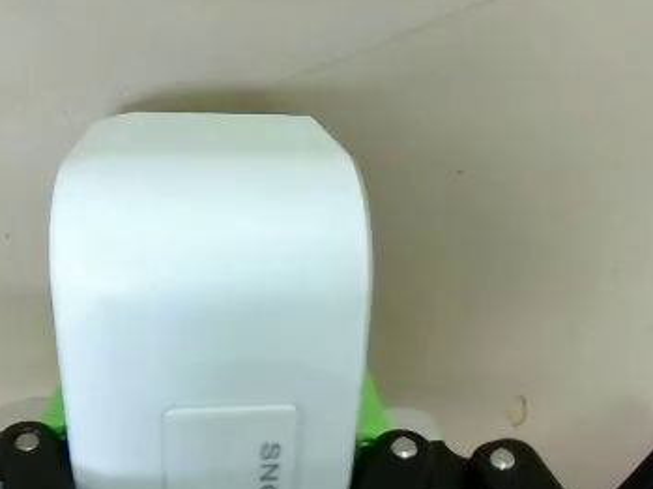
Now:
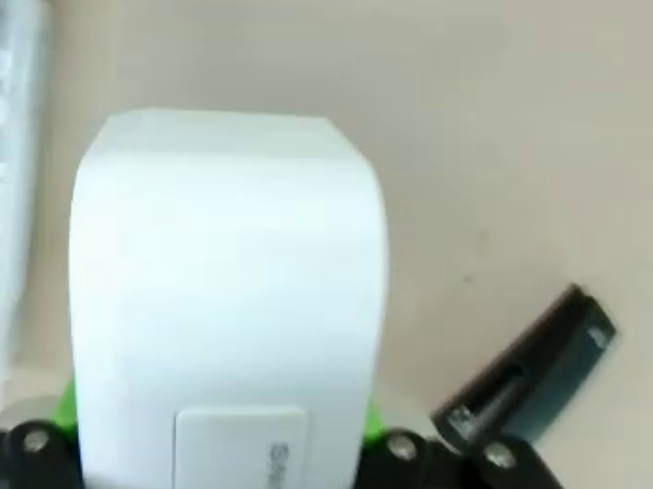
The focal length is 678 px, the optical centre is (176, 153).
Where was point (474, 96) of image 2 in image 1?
[482, 168]
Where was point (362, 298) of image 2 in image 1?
moved
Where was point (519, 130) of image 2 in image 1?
[577, 209]
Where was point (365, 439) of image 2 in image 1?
on the gripper
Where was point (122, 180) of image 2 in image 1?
moved
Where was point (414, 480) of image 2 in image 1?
on the gripper
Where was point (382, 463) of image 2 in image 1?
on the gripper
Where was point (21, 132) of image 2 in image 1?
out of view
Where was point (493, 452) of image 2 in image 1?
on the gripper
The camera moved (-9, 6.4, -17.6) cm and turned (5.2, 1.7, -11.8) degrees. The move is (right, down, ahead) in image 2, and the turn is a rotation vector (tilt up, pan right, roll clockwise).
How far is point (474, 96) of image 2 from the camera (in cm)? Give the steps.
Match in image 1: (482, 168)
Lens distortion: too large to triangulate
Depth by eye ≈ 33.6 cm
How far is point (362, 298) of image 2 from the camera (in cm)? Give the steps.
Match in image 1: it moved, so can't triangulate
Depth by eye ≈ 9.5 cm
